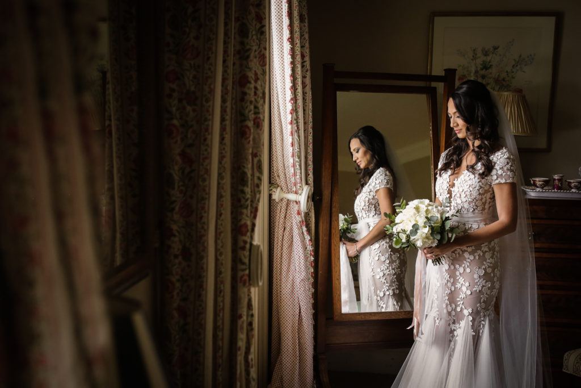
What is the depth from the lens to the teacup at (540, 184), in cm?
251.2
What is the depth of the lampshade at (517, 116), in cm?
265.8
